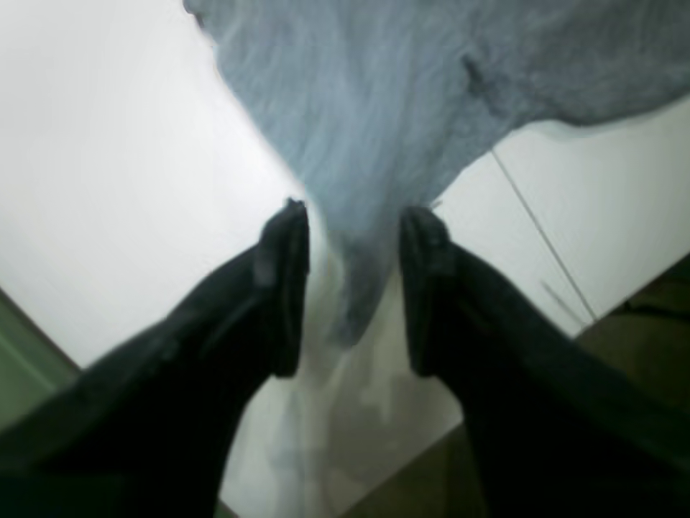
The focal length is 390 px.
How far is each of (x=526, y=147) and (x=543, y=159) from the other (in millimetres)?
14

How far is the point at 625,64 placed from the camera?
0.213 m

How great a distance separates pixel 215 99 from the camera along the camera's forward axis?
9.17 inches

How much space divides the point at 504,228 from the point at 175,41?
22.8 centimetres

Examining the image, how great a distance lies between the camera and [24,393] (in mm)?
256

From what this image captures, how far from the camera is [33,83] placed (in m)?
0.228

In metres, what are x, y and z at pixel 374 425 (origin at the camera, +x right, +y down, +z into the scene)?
(0.021, 0.117, 0.271)

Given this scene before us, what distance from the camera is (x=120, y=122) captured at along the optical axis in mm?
235

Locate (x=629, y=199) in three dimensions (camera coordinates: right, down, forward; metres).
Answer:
(0.187, -0.039, 0.250)

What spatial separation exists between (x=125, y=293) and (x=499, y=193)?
0.802ft

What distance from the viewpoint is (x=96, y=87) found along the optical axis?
0.231 m

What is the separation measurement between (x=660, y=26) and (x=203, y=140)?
26.9 centimetres

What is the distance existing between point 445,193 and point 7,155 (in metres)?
0.262

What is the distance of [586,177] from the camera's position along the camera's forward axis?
0.245m

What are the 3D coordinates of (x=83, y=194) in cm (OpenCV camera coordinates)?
(-15.7, -3.9, 24.0)

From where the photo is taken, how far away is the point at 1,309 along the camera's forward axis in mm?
248

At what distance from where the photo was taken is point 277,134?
0.220m

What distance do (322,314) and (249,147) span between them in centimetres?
11.1
